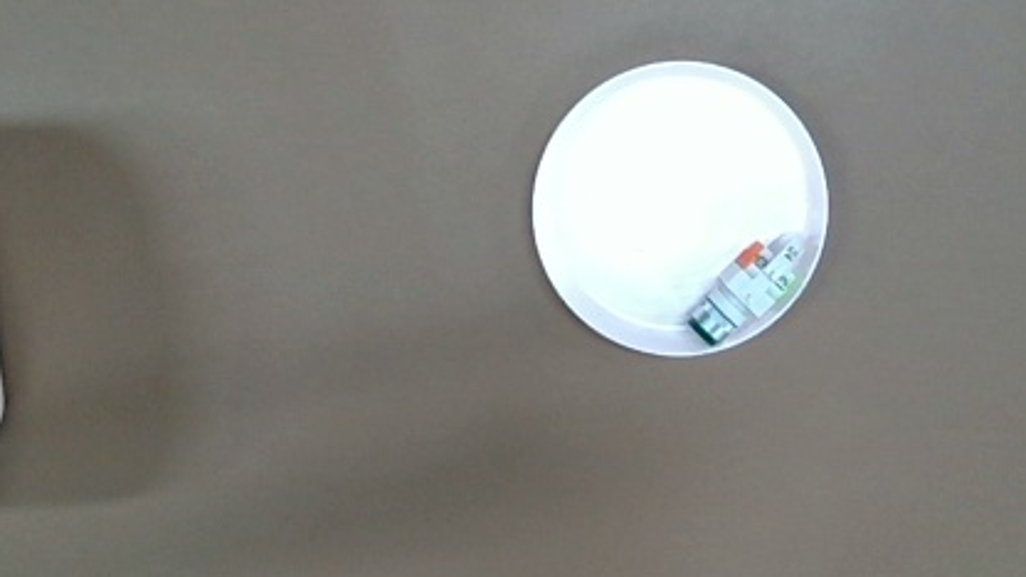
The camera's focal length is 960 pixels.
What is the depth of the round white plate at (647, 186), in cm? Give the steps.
Real span ≈ 18.7 cm
Edges: (531, 209), (827, 209)
Apparent span = 827 − 531 = 296 px
Distance = focal length × real span / apparent span = 960 × 18.7 / 296 = 60.6 cm
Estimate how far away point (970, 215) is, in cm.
61.3
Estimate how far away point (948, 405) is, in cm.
63.0
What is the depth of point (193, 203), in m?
0.623
